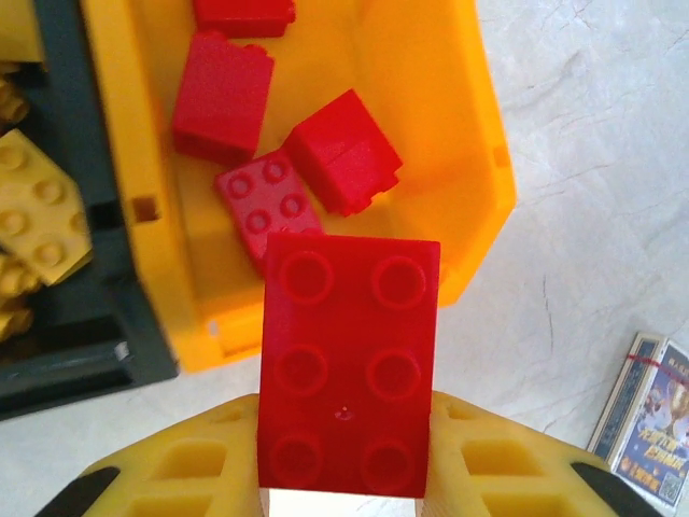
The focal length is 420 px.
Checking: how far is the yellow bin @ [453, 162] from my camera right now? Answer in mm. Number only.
156
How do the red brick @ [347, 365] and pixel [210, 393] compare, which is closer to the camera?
red brick @ [347, 365]
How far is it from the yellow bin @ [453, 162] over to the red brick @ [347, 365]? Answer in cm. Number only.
10.7
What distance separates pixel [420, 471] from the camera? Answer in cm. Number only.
7.1
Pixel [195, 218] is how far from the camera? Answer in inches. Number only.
7.2
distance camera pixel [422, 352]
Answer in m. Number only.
0.074
